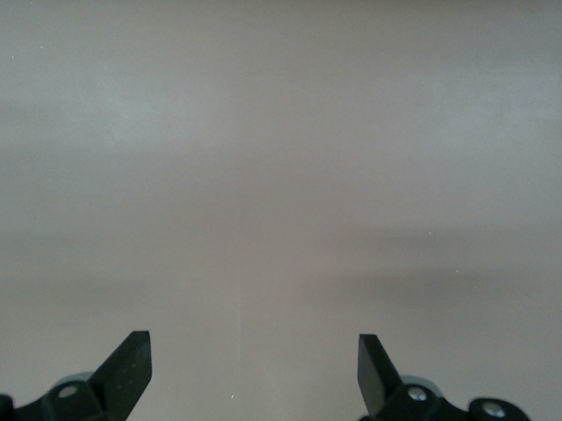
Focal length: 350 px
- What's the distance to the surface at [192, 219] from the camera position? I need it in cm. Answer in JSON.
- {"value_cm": 54.8}
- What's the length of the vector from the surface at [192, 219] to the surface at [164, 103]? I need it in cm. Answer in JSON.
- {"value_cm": 17.8}
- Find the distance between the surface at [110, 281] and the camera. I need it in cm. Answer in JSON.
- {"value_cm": 56.1}
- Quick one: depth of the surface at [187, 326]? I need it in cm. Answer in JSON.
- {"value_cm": 57.3}
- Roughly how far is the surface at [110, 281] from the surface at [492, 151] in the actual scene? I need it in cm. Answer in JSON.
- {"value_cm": 63.1}
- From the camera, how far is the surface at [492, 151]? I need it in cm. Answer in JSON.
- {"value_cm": 53.9}
